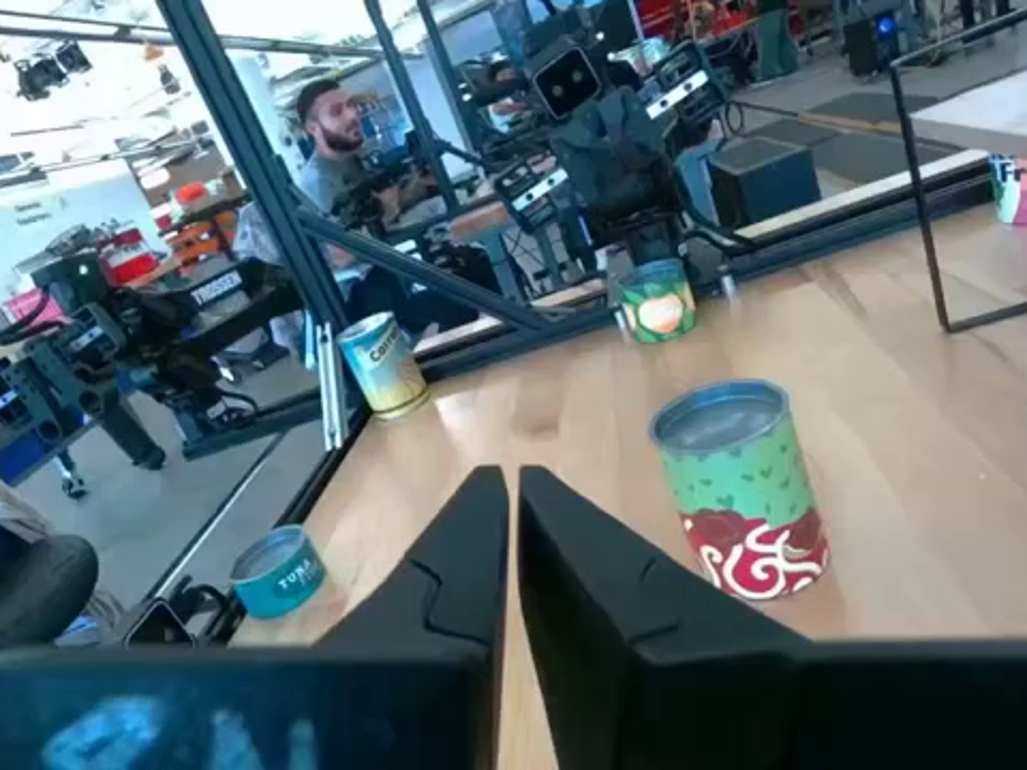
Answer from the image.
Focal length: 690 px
Measuring each object's horizontal distance from the right edge of the image, which is closer, the green can at x=724, y=435 or the yellow-green can at x=377, y=351?
the green can

Which way, left or right in the image, would the green can at x=724, y=435 be shoved if the yellow-green can at x=377, y=351 were pushed straight into it?
right

Does the green can at x=724, y=435 fail to be nearer the camera than the yellow-green can at x=377, y=351?
no

